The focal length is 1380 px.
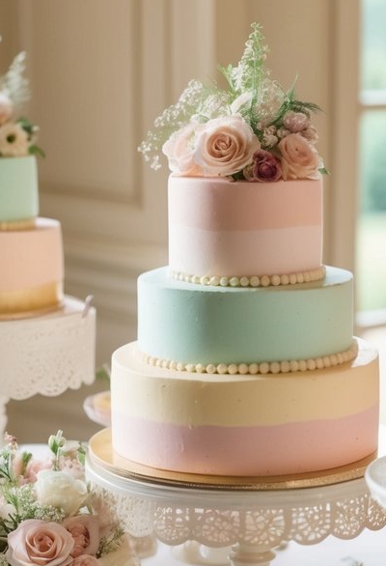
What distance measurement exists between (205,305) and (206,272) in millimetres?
85

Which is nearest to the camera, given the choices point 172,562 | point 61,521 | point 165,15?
point 61,521

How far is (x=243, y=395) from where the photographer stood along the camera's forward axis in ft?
7.34

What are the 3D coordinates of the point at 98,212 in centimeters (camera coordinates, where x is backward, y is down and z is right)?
(-440, -22, -30)

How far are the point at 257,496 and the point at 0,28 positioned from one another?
291cm

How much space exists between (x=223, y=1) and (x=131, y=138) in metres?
0.57

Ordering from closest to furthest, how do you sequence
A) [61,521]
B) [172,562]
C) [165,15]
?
[61,521]
[172,562]
[165,15]

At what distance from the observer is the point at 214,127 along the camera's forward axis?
2.31m

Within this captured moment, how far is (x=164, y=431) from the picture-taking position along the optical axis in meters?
2.28

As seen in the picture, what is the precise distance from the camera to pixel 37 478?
2340 mm

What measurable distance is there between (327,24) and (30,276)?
4.79 feet

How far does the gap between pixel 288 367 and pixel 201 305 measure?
177 millimetres

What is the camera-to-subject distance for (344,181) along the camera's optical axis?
13.8ft

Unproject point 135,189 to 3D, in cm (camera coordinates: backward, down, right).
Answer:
(-428, -29, -18)

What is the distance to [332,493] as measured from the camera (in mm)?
2219

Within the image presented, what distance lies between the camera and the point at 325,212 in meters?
4.18

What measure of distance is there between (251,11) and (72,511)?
213 centimetres

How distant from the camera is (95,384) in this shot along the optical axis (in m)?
4.41

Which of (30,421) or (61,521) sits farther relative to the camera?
(30,421)

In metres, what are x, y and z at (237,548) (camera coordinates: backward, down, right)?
(-2.38, 0.46, 0.08)

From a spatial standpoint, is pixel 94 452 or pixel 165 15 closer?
pixel 94 452

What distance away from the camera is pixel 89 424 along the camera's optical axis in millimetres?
4520
